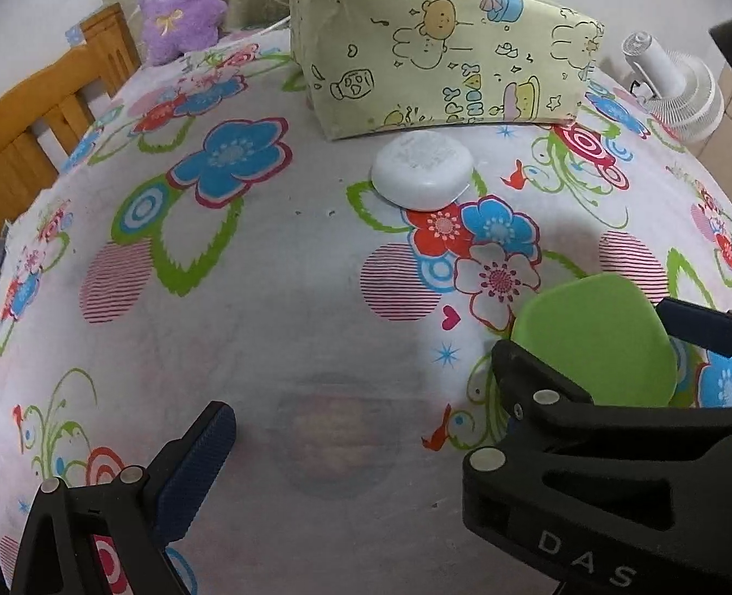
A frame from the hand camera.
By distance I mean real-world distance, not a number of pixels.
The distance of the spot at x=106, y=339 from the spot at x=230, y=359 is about 75 millimetres.
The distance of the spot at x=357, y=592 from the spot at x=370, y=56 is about 230 millimetres.
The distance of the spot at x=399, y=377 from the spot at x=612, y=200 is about 180 millimetres.
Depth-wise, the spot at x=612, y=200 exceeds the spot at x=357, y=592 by 86 millimetres.
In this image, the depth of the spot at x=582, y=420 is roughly 59 millimetres.
